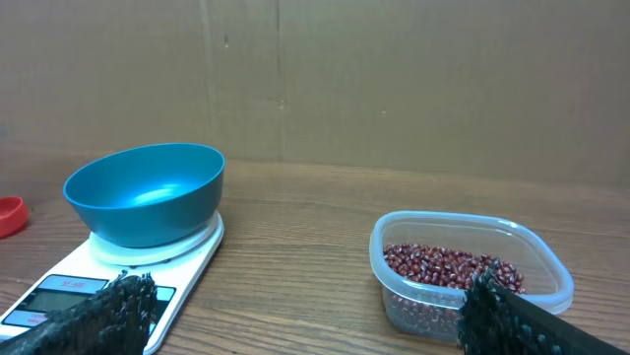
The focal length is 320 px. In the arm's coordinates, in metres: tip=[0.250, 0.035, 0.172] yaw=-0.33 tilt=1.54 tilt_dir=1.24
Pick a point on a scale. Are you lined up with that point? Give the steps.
Scale: at (89, 269)
Spot straight below the gripper: below the picture
Gap right in the picture ≈ -0.233 m
Gap up in the picture ≈ 0.182 m
Picture right, in the arm's axes = (cos(yaw), sin(yaw)) = (cos(-0.33), sin(-0.33)) = (0.946, -0.324)
Picture up, in the arm's axes = (-sin(yaw), cos(yaw)) = (0.324, 0.946)
Move = gap right × picture right + gap up × picture up = -0.233 × (0.946, -0.324) + 0.182 × (0.324, 0.946) = (-0.161, 0.248) m
Target = tip + move = (0.250, 0.035) + (-0.161, 0.248) = (0.089, 0.283) m
Distance to move = √((-0.161)² + 0.248²) = 0.296 m
Lined up (within 0.02 m)? 0.296 ≥ 0.02, so no
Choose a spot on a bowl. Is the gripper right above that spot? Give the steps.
Bowl: at (143, 195)
Spot straight below the gripper: below the picture
Gap right in the picture ≈ -0.225 m
Gap up in the picture ≈ 0.297 m
Picture right, in the arm's axes = (cos(yaw), sin(yaw)) = (cos(-0.33), sin(-0.33)) = (0.946, -0.324)
Picture up, in the arm's axes = (-sin(yaw), cos(yaw)) = (0.324, 0.946)
Move = gap right × picture right + gap up × picture up = -0.225 × (0.946, -0.324) + 0.297 × (0.324, 0.946) = (-0.117, 0.354) m
Target = tip + move = (0.250, 0.035) + (-0.117, 0.354) = (0.133, 0.389) m
Distance to move = √((-0.117)² + 0.354²) = 0.373 m
Lined up (within 0.02 m)? 0.373 ≥ 0.02, so no
